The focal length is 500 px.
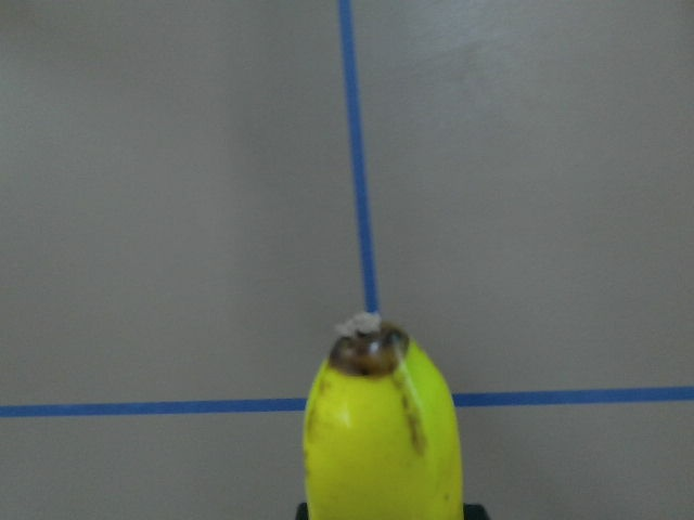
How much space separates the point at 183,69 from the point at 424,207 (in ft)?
0.740

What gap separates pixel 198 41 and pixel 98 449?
34.9 centimetres

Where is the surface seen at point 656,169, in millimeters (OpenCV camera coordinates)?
(214, -61, 345)

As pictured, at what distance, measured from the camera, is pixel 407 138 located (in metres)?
0.375

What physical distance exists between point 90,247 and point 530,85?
373mm

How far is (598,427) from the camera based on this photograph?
0.352 meters

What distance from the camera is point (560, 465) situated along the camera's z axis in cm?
35.6

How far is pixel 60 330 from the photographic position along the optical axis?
16.83 inches

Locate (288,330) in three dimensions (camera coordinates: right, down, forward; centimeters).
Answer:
(-4.6, 5.7, 39.2)

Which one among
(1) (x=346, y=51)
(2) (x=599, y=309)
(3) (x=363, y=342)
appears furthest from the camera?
(1) (x=346, y=51)

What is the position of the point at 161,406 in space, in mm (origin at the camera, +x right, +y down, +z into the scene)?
(-153, 122, 411)

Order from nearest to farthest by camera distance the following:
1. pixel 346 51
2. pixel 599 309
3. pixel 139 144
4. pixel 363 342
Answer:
pixel 363 342
pixel 599 309
pixel 346 51
pixel 139 144

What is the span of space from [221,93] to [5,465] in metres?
0.375

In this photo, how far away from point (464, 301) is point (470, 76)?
0.543ft

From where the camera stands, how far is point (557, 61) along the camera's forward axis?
1.168 ft

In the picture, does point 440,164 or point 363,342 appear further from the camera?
point 440,164

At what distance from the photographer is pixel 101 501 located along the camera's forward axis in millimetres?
421

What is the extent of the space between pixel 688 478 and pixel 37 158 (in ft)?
1.846

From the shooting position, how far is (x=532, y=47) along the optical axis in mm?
359

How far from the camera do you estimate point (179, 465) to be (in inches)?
16.07

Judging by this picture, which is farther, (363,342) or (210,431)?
(210,431)

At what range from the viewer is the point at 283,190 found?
0.392 metres

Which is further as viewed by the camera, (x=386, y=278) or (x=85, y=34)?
(x=85, y=34)
